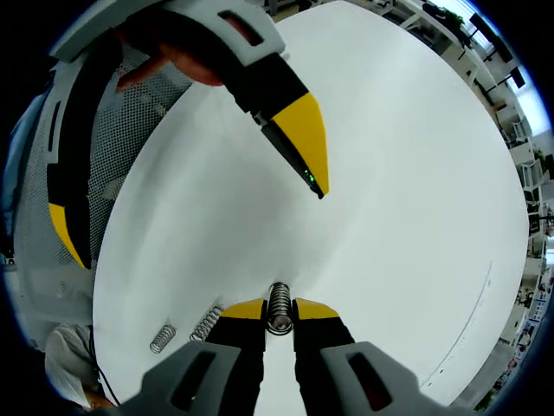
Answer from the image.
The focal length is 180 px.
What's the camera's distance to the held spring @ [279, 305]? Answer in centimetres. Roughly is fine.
11 centimetres.
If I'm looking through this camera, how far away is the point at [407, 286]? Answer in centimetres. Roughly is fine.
15 centimetres.
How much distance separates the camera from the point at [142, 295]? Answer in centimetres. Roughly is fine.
15 centimetres.
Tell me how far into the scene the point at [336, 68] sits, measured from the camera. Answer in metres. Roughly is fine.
0.17 metres.
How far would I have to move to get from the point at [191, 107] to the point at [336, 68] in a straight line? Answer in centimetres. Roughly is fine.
18 centimetres.
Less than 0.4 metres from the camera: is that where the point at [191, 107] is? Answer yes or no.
Yes.
